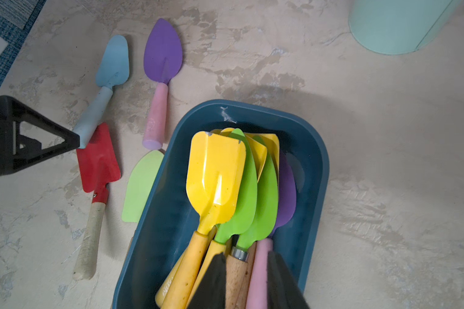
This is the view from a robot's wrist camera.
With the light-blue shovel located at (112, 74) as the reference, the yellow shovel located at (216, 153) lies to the right in the picture.
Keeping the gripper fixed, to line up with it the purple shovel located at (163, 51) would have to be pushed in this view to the right.
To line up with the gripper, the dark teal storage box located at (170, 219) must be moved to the right in this image.
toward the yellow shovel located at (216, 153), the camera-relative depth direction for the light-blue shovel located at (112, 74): closer
